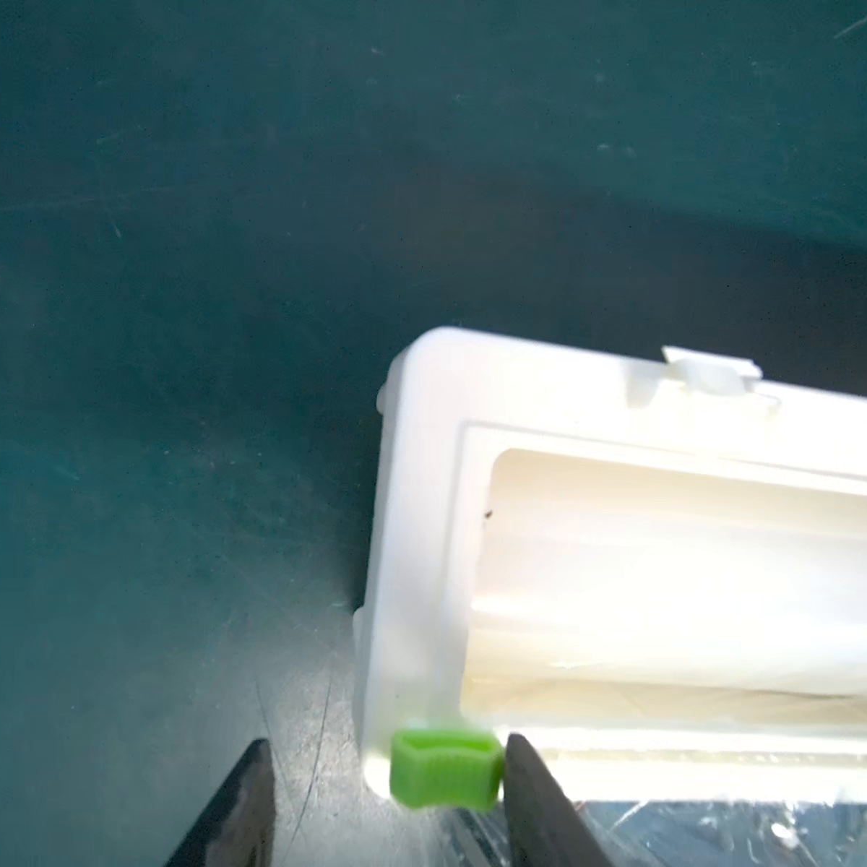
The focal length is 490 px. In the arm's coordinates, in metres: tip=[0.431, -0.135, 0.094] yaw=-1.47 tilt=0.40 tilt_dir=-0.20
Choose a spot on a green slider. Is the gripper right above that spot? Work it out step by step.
Green slider: at (445, 766)
Spot straight below the gripper: (385, 708)
Error right in the image ≈ 0.010 m
Error up in the image ≈ -0.006 m
Image right, in the arm's axes = (cos(yaw), sin(yaw)) = (cos(-1.47), sin(-1.47)) = (0.101, -0.995)
Image up, in the arm's axes = (-sin(yaw), cos(yaw)) = (0.995, 0.101)
Move = error right × image right + error up × image up = 0.010 × (0.101, -0.995) + (-0.006) × (0.995, 0.101) = (-0.005, -0.011) m
New position = tip + move = (0.431, -0.135) + (-0.005, -0.011) = (0.426, -0.146) m
Length of the move = √((-0.005)² + (-0.011)²) = 0.012 m
Lined up (within 0.02 m)? 0.012 < 0.02, so yes
